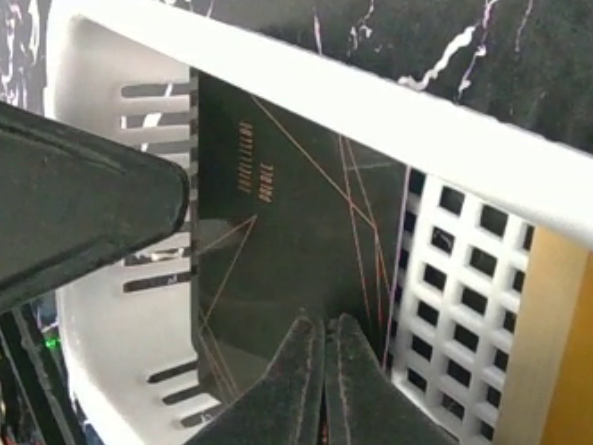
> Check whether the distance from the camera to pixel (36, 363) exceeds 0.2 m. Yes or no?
yes
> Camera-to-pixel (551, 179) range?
approximately 0.075 m
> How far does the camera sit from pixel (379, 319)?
approximately 0.151 m
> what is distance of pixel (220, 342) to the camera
approximately 0.198 m
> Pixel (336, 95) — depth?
approximately 0.097 m
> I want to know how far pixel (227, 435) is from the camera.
approximately 0.087 m
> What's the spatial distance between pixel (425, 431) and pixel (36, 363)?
approximately 0.357 m
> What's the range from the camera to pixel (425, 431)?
approximately 0.088 m
